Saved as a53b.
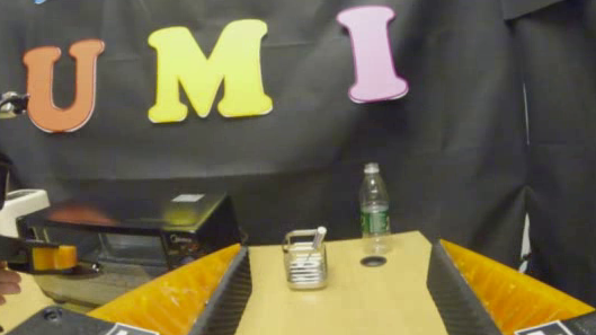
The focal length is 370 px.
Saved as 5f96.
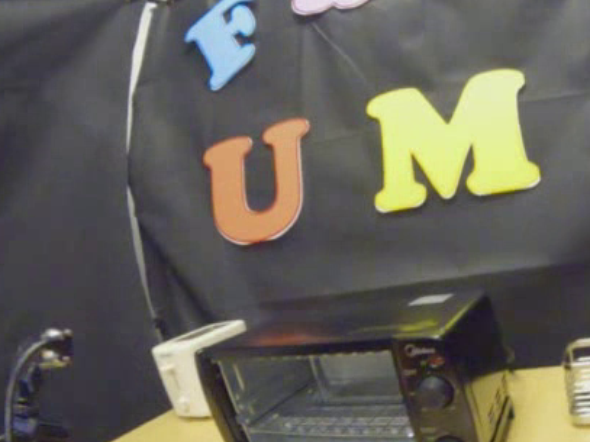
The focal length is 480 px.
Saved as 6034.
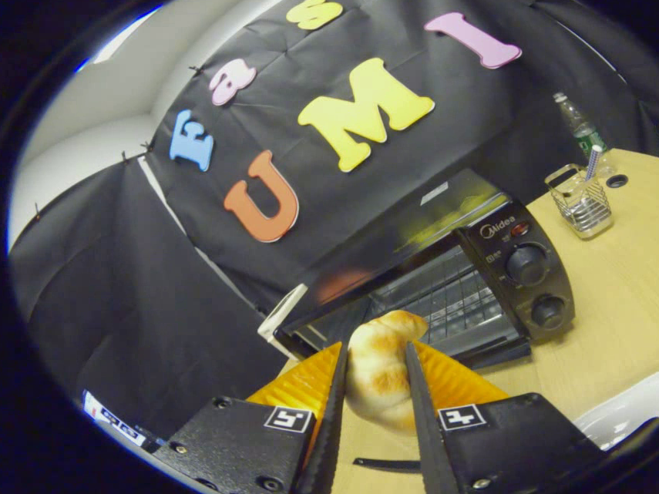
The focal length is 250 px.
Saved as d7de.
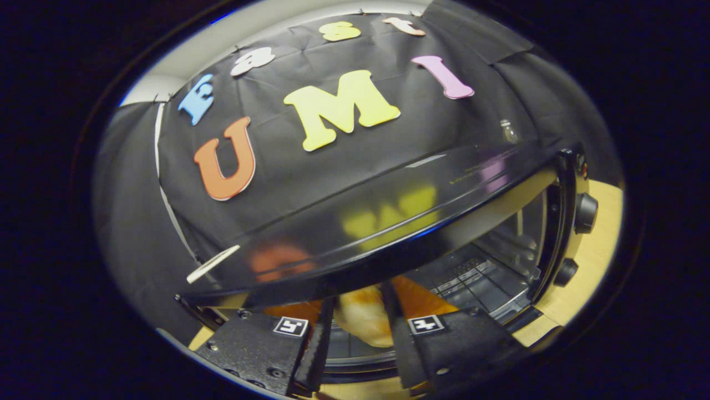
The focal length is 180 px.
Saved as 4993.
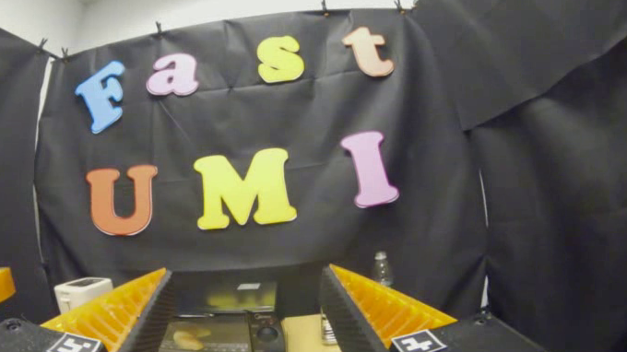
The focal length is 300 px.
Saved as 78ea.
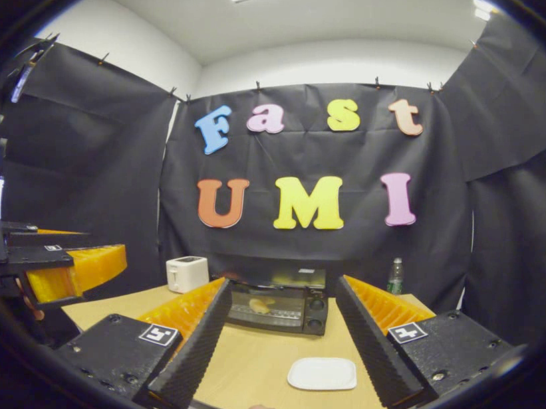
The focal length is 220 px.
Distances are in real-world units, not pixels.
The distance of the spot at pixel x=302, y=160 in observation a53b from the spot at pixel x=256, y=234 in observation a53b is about 26.5 cm.
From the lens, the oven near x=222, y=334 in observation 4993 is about 48.1 cm away.
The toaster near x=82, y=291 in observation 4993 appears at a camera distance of 61.5 cm.
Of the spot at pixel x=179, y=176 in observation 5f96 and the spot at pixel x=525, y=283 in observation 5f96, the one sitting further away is the spot at pixel x=179, y=176 in observation 5f96.
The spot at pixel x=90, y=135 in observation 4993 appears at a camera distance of 99.4 cm.
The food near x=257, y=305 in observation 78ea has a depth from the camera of 59.6 cm.
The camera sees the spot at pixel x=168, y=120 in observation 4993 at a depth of 106.0 cm.
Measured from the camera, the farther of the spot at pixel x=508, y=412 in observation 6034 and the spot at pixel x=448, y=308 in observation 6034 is the spot at pixel x=448, y=308 in observation 6034.
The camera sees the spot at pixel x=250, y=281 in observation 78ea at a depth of 56.6 cm.
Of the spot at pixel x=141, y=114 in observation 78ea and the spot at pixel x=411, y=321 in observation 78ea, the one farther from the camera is the spot at pixel x=141, y=114 in observation 78ea.
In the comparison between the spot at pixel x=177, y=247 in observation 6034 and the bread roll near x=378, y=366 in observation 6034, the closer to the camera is the bread roll near x=378, y=366 in observation 6034.
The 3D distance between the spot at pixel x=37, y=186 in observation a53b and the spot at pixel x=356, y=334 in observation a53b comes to 104.8 cm.
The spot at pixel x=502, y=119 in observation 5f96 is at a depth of 85.5 cm.
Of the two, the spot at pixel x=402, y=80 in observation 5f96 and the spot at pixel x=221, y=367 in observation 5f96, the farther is the spot at pixel x=402, y=80 in observation 5f96.
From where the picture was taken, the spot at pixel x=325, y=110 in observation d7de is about 52.3 cm away.
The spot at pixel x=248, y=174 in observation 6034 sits 84.0 cm from the camera.
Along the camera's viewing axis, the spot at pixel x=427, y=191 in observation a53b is 94.3 cm out.
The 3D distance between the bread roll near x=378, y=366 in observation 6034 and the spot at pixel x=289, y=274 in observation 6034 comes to 83.9 cm.
